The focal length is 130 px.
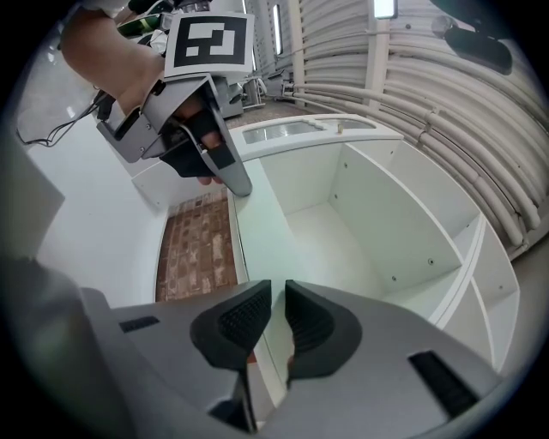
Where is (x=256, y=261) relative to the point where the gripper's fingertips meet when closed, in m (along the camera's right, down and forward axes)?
(-0.015, -0.009, 0.021)

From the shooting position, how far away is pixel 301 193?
425 millimetres

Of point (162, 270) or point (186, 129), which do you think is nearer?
point (186, 129)

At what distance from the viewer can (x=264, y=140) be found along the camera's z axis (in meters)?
0.33

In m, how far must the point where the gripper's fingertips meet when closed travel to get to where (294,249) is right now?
0.04

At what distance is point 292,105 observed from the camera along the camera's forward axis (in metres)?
2.33

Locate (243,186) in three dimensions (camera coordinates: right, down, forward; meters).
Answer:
(-0.041, -0.039, 0.152)

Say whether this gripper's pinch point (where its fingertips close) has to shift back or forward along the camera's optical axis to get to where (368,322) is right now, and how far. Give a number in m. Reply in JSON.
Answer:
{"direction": "back", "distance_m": 0.063}

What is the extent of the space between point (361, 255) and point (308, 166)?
0.32 metres

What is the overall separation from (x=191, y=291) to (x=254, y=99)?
11.534 feet

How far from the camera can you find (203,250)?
0.51 m

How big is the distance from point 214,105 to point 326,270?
418 millimetres

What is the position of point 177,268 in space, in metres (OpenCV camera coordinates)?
(-0.440, 0.221, 0.468)

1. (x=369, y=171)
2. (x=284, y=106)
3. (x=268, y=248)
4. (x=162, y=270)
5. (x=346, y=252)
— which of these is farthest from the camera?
(x=284, y=106)

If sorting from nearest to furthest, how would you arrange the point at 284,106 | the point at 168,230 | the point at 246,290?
the point at 246,290 < the point at 168,230 < the point at 284,106

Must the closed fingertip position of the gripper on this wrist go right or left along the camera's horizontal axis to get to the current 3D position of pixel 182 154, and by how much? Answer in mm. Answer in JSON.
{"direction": "left", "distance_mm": 104}

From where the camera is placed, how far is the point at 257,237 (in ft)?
0.46

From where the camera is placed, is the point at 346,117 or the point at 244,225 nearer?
the point at 244,225

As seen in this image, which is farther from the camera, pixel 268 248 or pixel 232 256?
pixel 232 256

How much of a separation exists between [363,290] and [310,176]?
370 mm

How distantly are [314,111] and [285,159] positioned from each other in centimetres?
230.6

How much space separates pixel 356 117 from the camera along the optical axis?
467mm

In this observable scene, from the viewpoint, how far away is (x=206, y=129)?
9.3 cm

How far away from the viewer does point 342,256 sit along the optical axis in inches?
14.59

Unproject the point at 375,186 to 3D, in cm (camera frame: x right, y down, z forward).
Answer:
(23.3, -7.7, 26.2)

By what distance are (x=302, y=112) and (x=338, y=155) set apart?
2.20 meters

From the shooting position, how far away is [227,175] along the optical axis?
13.0cm
